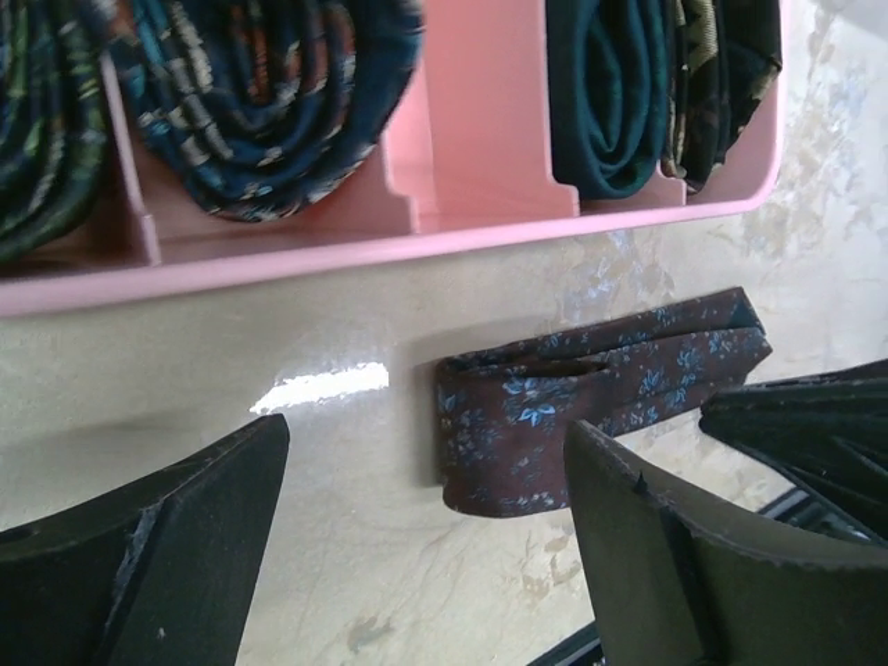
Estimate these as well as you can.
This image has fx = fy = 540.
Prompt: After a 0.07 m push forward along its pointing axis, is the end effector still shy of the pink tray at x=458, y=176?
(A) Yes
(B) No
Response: (A)

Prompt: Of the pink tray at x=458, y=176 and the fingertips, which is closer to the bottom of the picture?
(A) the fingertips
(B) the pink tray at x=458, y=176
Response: (A)

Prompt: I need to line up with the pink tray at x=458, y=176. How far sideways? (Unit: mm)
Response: 11 mm to the right

